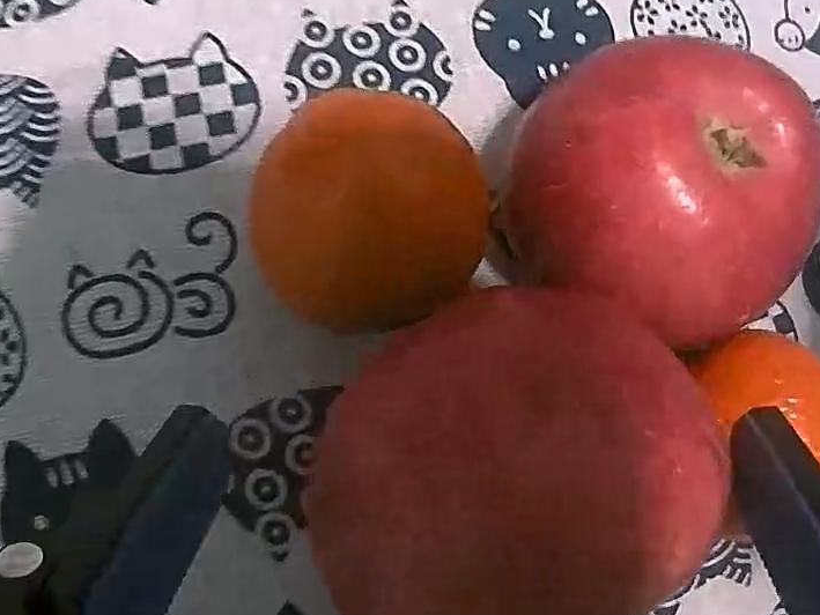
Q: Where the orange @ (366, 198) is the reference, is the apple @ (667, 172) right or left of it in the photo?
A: right
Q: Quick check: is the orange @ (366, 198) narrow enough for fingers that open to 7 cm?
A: yes
